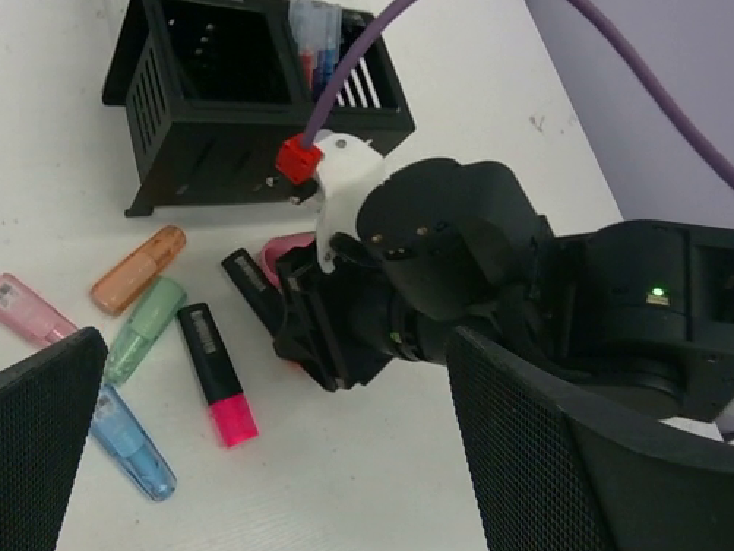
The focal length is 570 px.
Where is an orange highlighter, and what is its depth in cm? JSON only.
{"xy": [133, 274], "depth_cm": 40.4}
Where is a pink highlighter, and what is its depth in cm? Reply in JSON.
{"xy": [6, 298], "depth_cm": 36.1}
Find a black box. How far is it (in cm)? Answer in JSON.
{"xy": [205, 76], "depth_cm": 43.1}
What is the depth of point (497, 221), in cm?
22.8
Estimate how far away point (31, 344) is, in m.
0.370
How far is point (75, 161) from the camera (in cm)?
42.9
